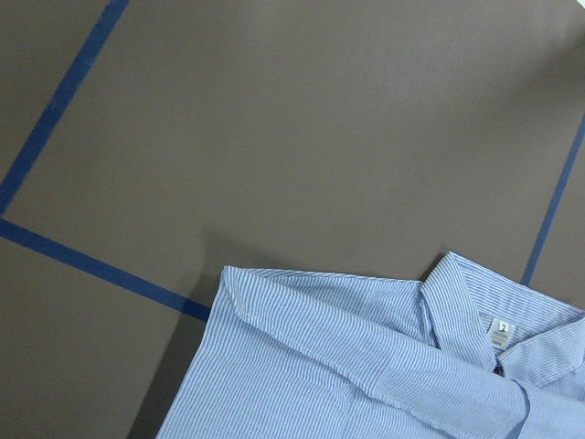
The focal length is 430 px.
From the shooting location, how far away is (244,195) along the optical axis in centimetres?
30.0

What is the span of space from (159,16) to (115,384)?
0.795ft

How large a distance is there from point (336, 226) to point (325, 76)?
0.114 meters

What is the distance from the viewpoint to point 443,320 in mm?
349

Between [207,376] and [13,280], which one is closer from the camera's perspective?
[13,280]

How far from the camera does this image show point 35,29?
258mm

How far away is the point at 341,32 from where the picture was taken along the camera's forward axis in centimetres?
32.6

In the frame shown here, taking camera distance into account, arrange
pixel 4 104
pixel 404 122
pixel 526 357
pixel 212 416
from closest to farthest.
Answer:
pixel 4 104, pixel 212 416, pixel 404 122, pixel 526 357

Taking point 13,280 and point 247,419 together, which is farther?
point 247,419

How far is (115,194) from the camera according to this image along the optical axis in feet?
0.892

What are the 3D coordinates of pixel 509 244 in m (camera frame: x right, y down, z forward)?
(0.193, 0.020, 0.379)

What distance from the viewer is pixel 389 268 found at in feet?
1.116

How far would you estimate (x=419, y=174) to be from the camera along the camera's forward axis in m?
0.348

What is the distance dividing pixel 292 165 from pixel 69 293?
0.169m

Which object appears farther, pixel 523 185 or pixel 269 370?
pixel 523 185

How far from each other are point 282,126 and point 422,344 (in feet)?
0.651

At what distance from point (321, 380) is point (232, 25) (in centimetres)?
26.4

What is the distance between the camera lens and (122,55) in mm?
272

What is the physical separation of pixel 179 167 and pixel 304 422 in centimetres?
20.3

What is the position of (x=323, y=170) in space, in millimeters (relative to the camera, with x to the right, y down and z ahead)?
(23, -39, 320)

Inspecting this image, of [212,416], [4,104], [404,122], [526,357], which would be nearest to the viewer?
[4,104]

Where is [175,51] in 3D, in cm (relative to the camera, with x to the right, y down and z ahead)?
(-7.9, -11.4, 28.3)

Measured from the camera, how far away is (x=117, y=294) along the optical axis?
0.894ft
